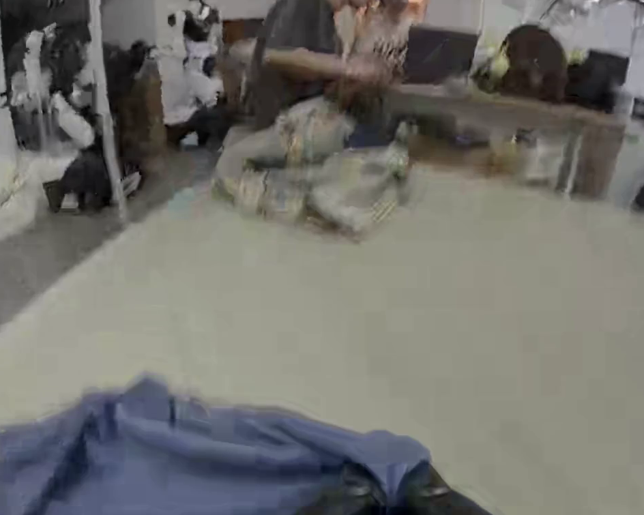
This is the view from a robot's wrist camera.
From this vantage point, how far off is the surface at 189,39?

About 116.3 in.

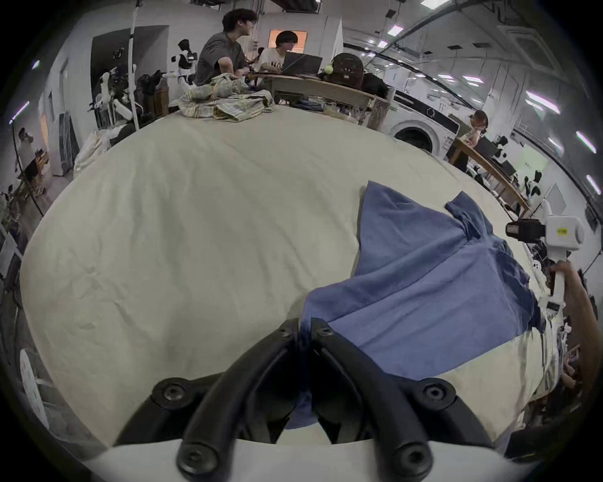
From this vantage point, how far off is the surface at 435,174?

About 18.5 in.

